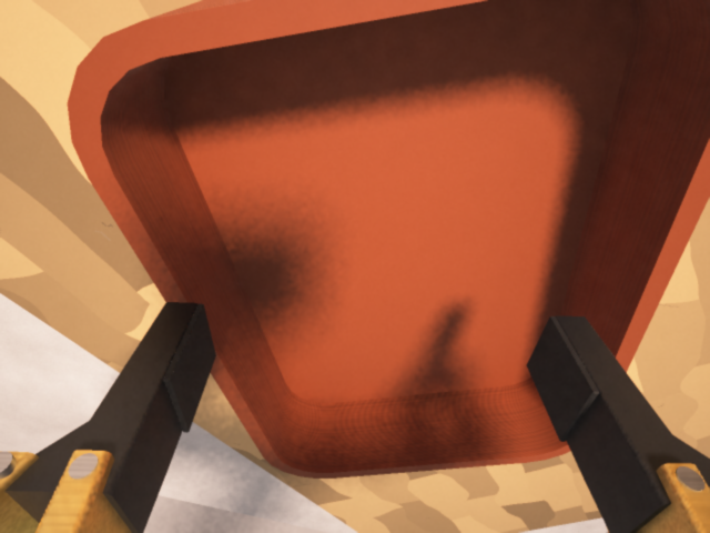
After going 2.3 cm forward, am I still short of the tray at [402, 203]? (yes/no)
Yes.
Along the direction of approach, how far does the spot at pixel [82, 410] lie ahead of the tips, in centimetres?
6
do i go right to grab the tray at [402, 203]? (yes/no)
Yes.
